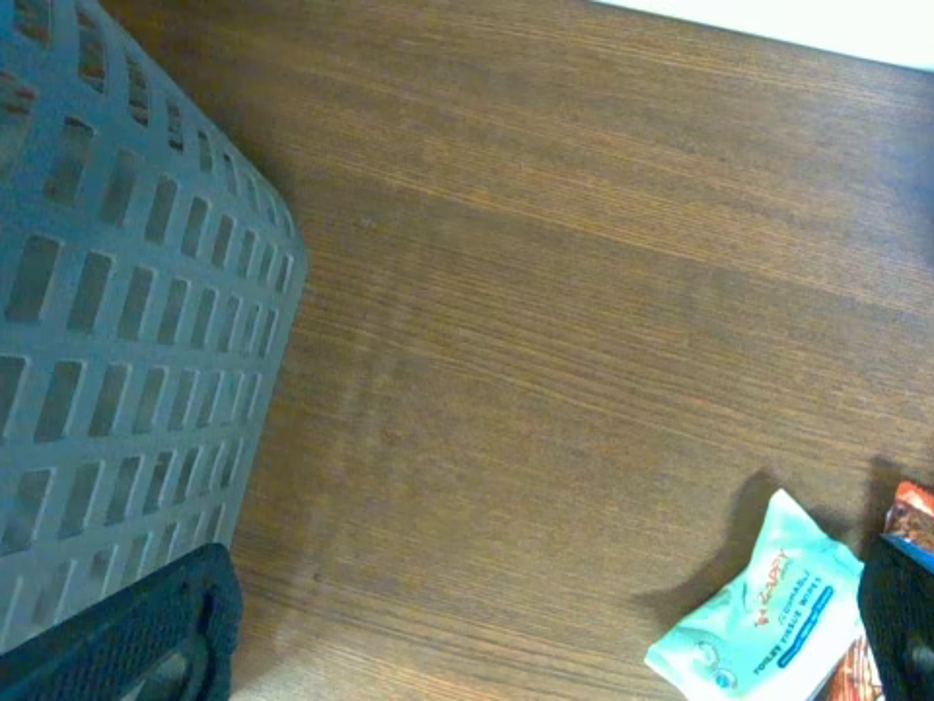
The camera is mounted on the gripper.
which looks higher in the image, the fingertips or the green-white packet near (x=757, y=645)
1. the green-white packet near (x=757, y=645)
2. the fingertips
2
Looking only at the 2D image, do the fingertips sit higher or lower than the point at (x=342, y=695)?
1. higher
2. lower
1
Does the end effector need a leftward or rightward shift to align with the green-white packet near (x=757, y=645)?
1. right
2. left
1
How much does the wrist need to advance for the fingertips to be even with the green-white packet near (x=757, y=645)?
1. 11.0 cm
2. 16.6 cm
2
